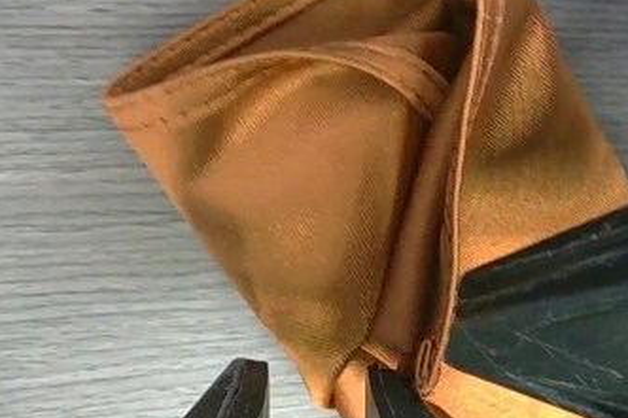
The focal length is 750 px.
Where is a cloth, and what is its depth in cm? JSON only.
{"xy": [373, 131], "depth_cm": 14.5}
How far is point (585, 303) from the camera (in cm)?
11.2
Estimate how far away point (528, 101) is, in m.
0.147
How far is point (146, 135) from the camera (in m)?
0.142
